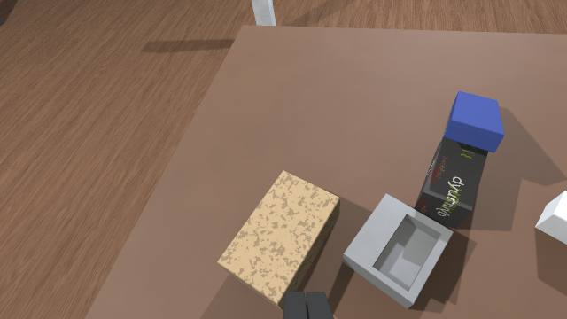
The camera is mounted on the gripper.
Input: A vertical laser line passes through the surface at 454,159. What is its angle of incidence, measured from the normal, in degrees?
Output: 0 deg
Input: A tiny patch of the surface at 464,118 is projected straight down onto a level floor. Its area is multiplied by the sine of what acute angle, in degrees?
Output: 62 deg
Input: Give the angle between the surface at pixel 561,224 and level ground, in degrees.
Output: 89 deg
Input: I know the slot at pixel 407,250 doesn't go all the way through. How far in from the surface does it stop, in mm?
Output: 15mm
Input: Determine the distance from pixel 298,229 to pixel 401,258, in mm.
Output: 100mm
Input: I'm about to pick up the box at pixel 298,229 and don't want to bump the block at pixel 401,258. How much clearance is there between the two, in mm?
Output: 25mm
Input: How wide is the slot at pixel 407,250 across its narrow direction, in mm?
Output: 33mm
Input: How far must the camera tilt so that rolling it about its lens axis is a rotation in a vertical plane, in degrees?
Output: 55 deg
